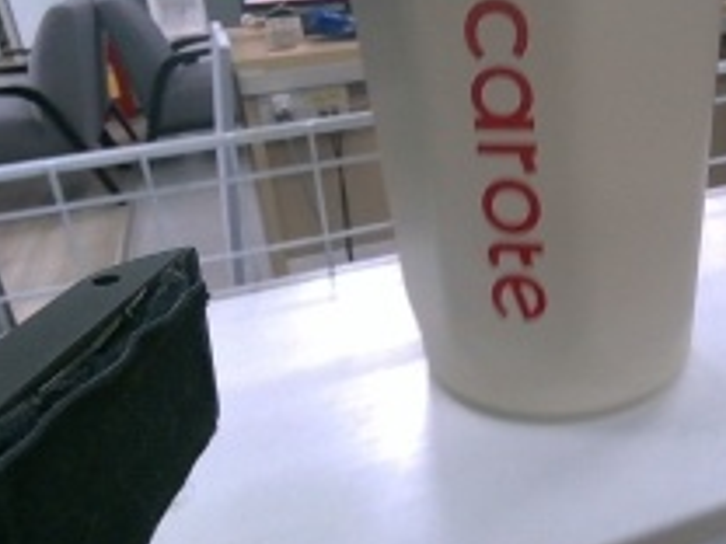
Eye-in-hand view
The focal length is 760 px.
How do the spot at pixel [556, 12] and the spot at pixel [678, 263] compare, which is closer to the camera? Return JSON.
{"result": "spot at pixel [556, 12]"}
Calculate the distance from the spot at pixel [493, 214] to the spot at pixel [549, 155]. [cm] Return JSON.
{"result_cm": 1.8}
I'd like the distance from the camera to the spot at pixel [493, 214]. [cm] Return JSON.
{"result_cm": 15.6}
